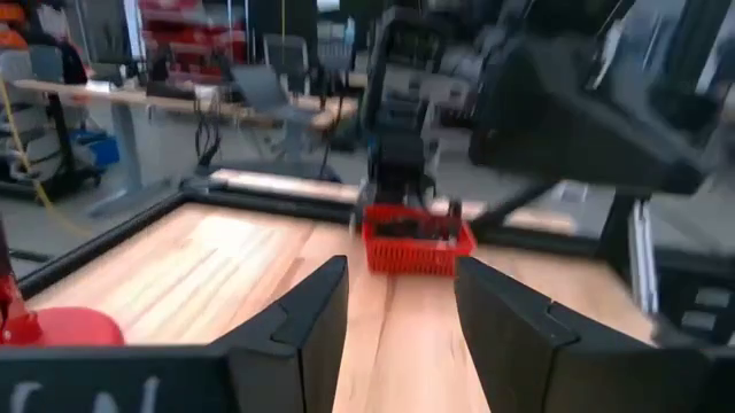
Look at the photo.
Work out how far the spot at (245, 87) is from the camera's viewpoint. approximately 183.4 cm
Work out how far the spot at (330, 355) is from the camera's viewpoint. approximately 7.9 cm
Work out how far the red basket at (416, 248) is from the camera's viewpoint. approximately 49.4 cm
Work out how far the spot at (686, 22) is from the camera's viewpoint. approximately 45.5 cm
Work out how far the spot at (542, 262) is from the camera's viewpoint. approximately 57.9 cm
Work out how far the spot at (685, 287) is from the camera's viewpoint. approximately 57.3 cm
